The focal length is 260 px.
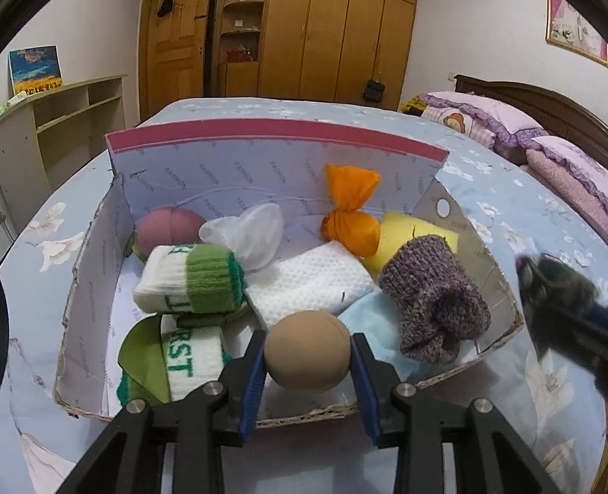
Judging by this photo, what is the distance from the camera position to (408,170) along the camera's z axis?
0.717 feet

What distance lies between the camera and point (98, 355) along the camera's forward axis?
0.365ft

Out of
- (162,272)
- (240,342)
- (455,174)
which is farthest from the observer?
(455,174)

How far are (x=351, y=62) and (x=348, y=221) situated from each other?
2.95 meters

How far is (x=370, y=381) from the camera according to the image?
81mm

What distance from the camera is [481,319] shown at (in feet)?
0.40

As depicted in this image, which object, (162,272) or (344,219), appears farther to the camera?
(344,219)

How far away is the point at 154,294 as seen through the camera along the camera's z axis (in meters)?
0.10

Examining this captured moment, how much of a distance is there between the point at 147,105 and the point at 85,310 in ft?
11.37

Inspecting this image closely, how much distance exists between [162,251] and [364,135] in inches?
6.39

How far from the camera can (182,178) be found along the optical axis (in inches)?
7.16

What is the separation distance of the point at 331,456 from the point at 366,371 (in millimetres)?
66

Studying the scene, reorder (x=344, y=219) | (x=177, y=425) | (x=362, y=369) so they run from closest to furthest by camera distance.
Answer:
(x=177, y=425), (x=362, y=369), (x=344, y=219)

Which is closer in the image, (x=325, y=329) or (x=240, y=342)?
(x=325, y=329)

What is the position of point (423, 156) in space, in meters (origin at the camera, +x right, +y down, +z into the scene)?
(0.104, -0.082, 0.207)

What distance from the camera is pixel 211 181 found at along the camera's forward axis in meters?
0.19

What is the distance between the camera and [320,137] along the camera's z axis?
185 mm

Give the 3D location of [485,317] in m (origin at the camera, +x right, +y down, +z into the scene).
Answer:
(0.109, 0.040, 0.127)

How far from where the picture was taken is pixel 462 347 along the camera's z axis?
6.09 inches

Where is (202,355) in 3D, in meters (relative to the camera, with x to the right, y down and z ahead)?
(-0.046, 0.048, 0.105)

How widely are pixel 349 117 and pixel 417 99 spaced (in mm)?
1659

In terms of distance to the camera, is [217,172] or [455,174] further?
[455,174]

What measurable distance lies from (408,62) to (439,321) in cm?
334.8
